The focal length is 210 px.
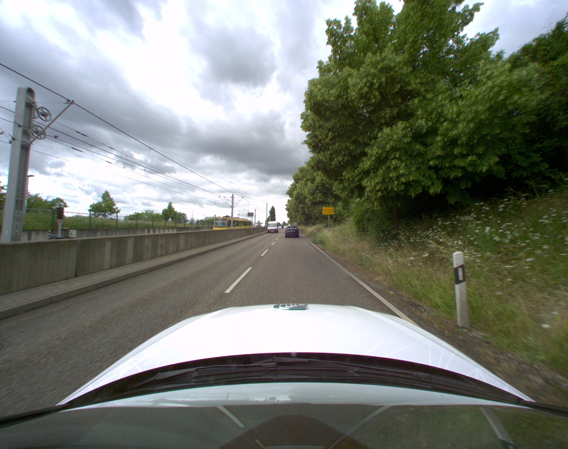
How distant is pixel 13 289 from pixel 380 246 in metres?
10.5

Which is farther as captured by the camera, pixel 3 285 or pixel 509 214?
pixel 509 214

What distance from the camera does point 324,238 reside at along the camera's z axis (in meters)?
17.3

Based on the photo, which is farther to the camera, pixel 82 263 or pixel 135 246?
pixel 135 246

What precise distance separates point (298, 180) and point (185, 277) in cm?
3466

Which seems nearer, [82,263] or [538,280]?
[538,280]

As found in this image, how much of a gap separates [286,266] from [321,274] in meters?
1.70

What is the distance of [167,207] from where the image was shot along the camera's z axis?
138 feet

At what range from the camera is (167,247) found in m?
10.2

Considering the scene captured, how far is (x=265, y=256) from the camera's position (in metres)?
10.5

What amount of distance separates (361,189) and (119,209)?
31870mm

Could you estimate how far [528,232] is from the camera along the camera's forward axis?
5.13 meters

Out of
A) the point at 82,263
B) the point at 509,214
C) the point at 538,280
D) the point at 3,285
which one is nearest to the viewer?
the point at 538,280

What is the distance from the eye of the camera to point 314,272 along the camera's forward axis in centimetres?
680

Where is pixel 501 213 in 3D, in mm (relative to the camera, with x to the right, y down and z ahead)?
(6927, -320, 6908)

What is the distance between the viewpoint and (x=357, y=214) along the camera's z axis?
15.3 metres

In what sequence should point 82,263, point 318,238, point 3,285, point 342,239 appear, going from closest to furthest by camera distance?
point 3,285 < point 82,263 < point 342,239 < point 318,238

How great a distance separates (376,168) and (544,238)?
4.29 meters

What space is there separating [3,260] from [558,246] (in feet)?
35.6

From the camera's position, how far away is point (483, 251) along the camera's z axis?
16.7ft

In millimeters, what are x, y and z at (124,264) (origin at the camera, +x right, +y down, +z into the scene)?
(-5806, 1428, 7526)

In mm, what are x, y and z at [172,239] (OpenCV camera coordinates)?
(-5759, 782, 10585)

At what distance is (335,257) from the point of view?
32.4 ft
